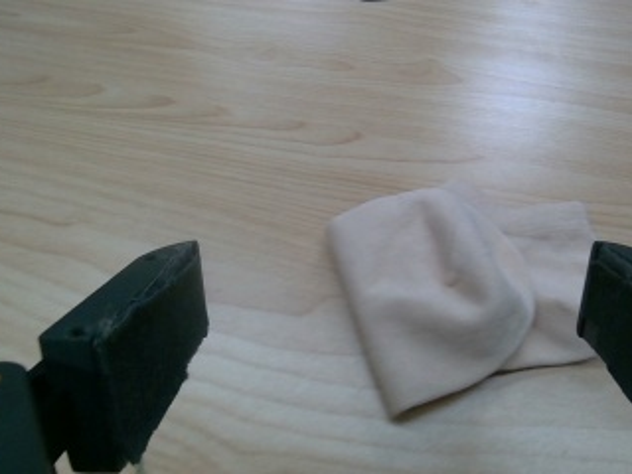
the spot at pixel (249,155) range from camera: 0.234 metres
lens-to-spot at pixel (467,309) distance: 0.148 metres
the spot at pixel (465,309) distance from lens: 0.148 metres
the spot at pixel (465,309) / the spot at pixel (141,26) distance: 0.302 metres
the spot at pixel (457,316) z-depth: 0.147 metres
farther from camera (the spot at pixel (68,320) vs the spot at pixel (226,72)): The spot at pixel (226,72)
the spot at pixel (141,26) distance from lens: 0.318 metres
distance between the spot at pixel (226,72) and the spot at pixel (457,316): 0.214 metres
